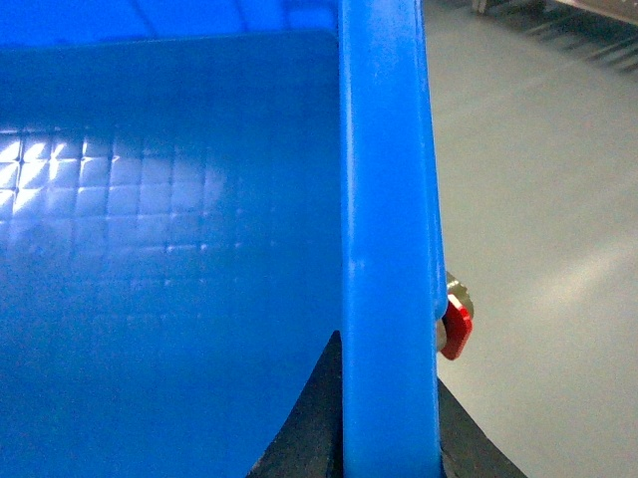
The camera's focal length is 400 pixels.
the depth at the spot at [203, 101] (mm)? Reply in plain English.
Answer:
265 millimetres.
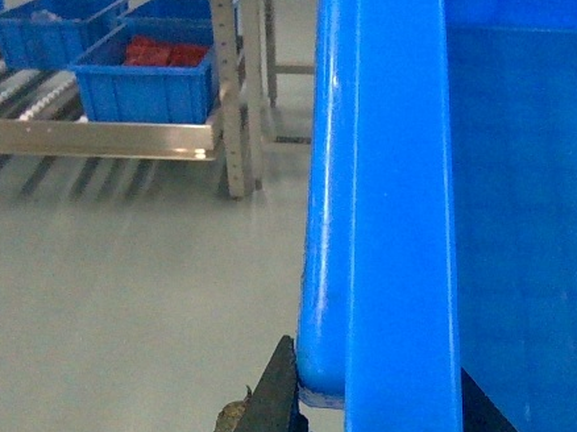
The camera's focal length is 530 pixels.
the depth at the spot at [548, 312] (mm)? Reply in plain English.
Answer:
226 millimetres.
